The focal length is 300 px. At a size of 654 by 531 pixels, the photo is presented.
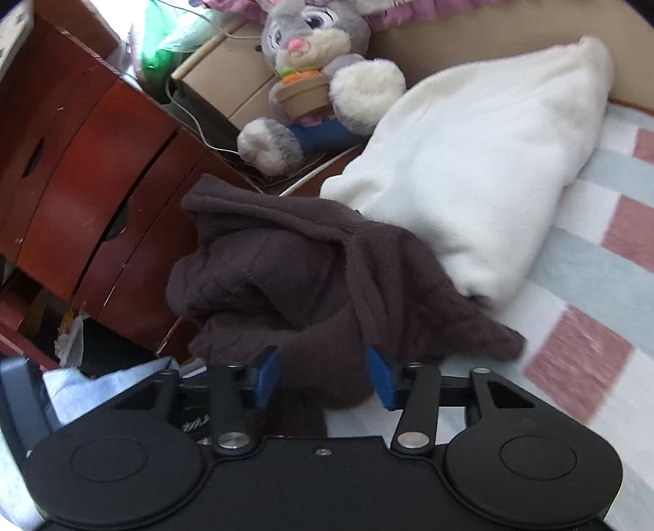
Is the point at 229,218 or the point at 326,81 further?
the point at 326,81

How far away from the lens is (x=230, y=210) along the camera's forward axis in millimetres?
294

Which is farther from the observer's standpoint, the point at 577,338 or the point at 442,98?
the point at 442,98

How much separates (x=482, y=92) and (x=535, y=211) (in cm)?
16.1

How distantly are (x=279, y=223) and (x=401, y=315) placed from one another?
140 millimetres

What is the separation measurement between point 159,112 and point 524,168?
1.338ft

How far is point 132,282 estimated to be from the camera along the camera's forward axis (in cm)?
39.6

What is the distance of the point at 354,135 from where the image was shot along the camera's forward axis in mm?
442

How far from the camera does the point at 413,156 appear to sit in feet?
0.867

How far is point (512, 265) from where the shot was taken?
0.585 ft

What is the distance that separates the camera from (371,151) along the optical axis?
0.338 metres

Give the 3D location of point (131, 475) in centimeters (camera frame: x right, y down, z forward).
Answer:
(-3.5, 3.6, 3.9)

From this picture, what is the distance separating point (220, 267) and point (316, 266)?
9.7cm

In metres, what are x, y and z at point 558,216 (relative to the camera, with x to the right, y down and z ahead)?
(0.208, -0.053, 0.204)

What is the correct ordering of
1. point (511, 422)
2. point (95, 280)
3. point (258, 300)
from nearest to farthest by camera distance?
point (511, 422), point (258, 300), point (95, 280)

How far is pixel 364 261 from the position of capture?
210 mm

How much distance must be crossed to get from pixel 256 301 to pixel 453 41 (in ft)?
1.562

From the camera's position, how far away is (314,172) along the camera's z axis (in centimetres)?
47.9

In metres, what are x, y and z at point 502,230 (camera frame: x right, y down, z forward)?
(0.123, -0.032, 0.180)

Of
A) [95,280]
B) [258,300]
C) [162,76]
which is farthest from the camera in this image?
[162,76]

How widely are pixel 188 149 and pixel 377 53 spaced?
0.418m

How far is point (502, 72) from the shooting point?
237 mm

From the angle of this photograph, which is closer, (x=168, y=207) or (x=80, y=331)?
(x=168, y=207)
